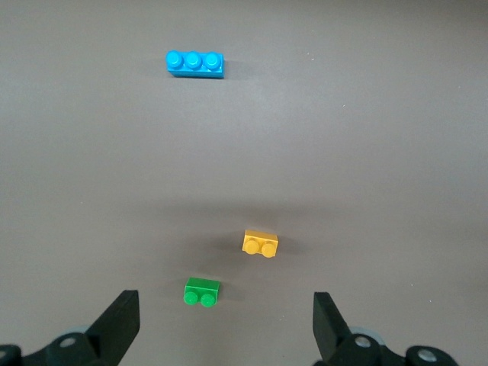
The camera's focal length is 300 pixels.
Query: As the camera sees it, are both 'the gripper isn't left of the blue three-stud brick at (192, 64)' and 'the blue three-stud brick at (192, 64) isn't right of the gripper' true? Return JSON.
Result: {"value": "yes"}
Query: After applying np.flipud to the image, which would appear higher, the blue three-stud brick at (192, 64) or the green two-stud brick at (200, 290)? Return JSON.
Result: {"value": "the green two-stud brick"}
